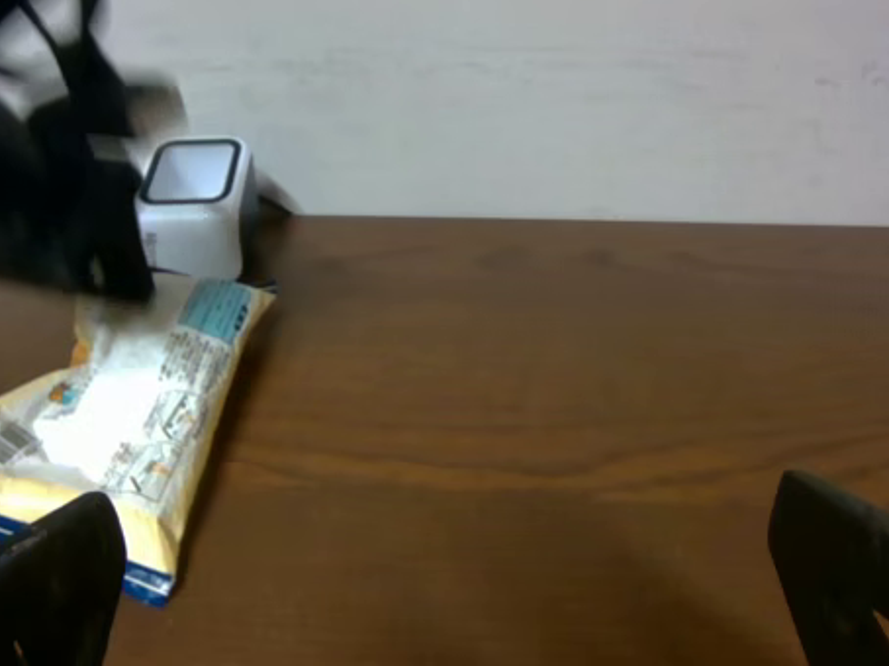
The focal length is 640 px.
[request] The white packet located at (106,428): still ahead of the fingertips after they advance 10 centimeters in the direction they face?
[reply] Yes
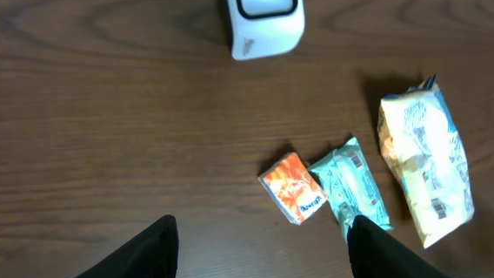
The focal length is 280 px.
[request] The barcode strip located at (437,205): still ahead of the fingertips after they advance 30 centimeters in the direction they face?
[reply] No
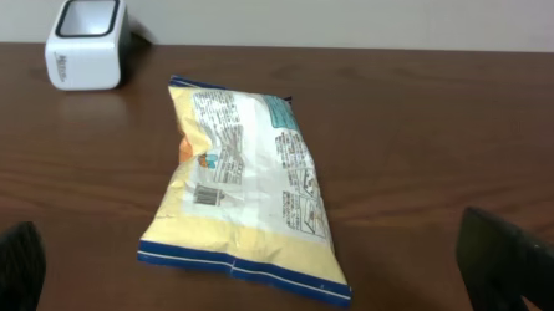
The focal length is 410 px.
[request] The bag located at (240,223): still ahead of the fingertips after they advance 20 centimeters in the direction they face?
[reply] No
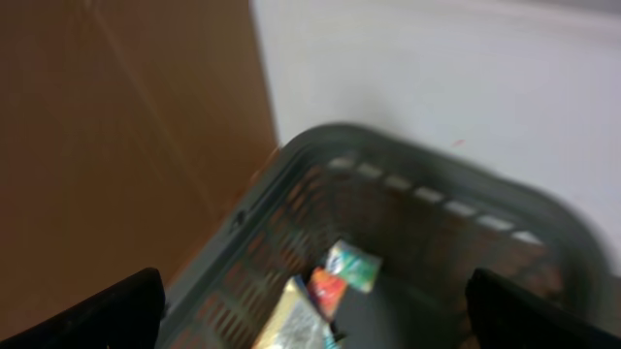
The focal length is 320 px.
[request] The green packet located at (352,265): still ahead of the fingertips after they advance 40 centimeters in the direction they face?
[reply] No
